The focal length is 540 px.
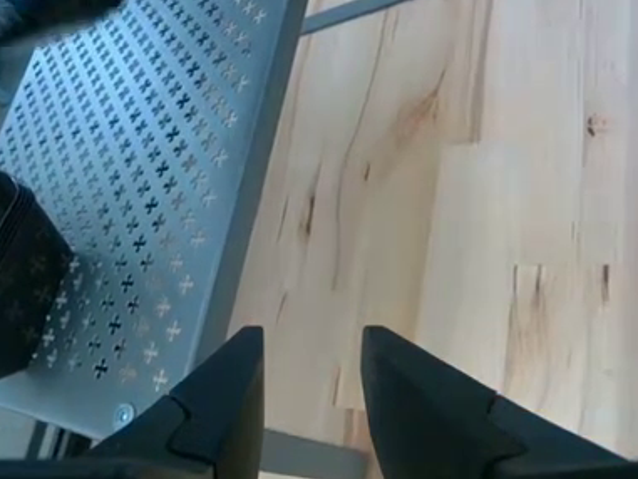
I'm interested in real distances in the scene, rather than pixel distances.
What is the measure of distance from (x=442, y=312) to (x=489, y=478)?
220mm

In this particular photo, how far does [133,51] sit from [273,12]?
92 mm

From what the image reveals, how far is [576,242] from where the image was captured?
0.26 metres

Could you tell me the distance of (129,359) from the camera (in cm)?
17.8

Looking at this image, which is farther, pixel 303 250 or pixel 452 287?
pixel 303 250

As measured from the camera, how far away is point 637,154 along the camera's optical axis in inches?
10.14

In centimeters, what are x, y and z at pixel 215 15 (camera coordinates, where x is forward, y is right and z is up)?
(23.5, -4.6, 9.7)

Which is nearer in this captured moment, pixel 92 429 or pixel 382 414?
pixel 382 414

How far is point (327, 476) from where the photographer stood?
23.0cm

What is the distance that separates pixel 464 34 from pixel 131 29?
19.4 centimetres

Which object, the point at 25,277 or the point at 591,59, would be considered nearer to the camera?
the point at 25,277

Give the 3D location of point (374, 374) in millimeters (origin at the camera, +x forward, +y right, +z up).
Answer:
(96, 9, -24)

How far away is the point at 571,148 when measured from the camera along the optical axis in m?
0.28

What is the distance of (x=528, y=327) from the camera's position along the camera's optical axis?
251 millimetres

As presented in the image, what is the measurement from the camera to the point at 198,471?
5.2 centimetres

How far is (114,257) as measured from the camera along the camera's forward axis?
0.673 ft

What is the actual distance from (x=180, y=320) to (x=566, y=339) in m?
0.17

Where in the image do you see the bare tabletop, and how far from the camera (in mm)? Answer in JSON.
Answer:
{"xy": [598, 205], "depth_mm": 258}
